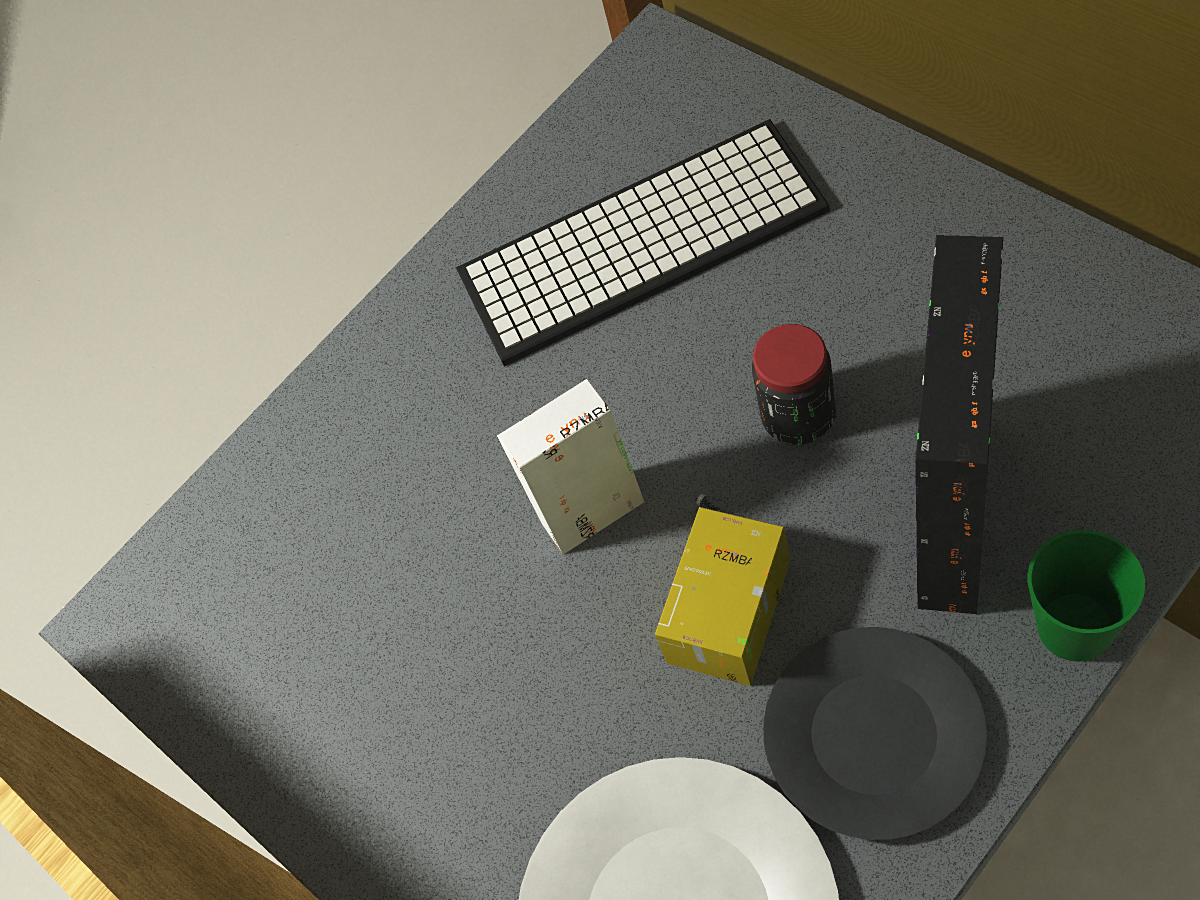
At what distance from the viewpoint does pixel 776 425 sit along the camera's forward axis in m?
1.35

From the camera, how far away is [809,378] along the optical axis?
1282mm

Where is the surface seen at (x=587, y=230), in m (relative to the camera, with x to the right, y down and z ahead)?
(-0.013, -0.222, 1.516)

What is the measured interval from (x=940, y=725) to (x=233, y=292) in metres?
1.77

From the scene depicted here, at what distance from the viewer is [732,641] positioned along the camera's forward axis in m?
1.22

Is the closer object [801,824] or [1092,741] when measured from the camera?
[801,824]

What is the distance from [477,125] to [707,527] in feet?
5.33

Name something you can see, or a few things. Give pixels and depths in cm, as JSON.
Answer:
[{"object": "cup", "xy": [1083, 592], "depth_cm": 124.8}]

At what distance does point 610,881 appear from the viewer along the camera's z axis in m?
1.21

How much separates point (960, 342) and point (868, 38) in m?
0.54

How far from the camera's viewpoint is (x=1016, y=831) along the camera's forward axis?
196.2 cm

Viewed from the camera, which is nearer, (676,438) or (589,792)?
(589,792)

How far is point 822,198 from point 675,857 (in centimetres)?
65.8

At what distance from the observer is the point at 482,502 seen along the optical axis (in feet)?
4.62

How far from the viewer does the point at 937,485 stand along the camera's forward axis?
1072 mm

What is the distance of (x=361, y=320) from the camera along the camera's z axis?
1537mm

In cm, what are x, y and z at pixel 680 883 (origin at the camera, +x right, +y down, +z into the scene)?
(6.4, 34.7, 120.1)

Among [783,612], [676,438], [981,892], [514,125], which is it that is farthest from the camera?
[514,125]
